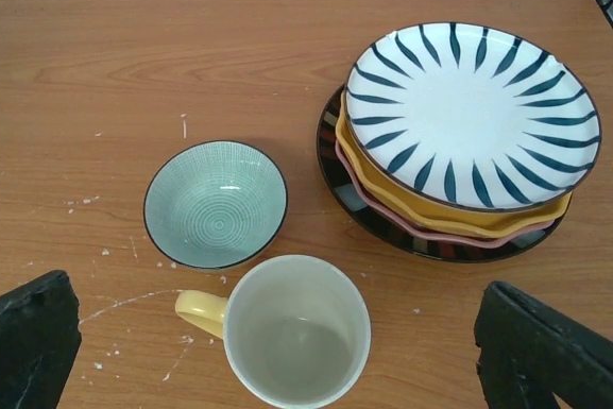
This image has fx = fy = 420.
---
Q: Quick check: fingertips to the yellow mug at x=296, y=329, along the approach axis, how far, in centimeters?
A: 14.3
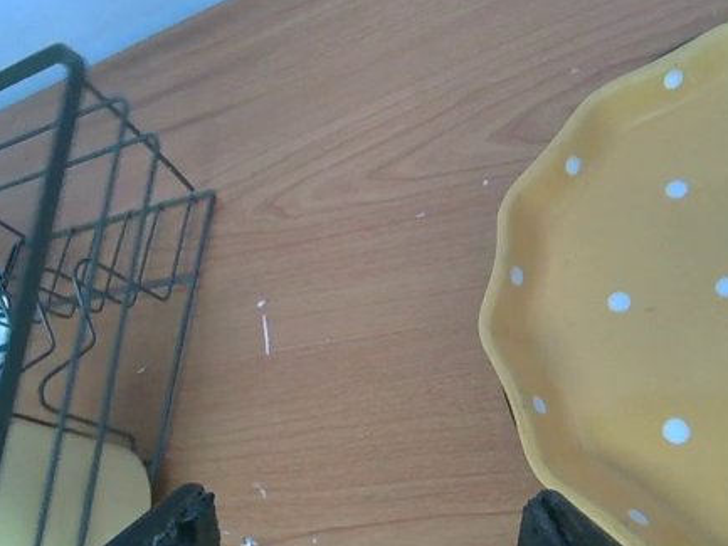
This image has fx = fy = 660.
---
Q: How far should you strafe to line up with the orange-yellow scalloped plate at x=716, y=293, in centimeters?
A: 10.8 to the right
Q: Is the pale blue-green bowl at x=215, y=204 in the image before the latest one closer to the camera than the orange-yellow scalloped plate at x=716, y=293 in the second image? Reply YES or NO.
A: NO.
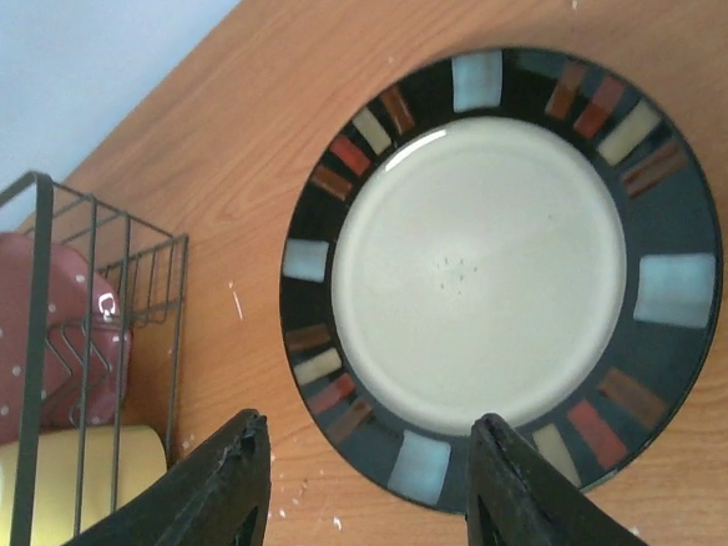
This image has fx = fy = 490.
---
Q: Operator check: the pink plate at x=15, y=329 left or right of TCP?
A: left
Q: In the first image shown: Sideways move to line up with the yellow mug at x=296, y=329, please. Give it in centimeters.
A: 1.5 to the right
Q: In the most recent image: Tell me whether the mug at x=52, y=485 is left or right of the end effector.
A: left
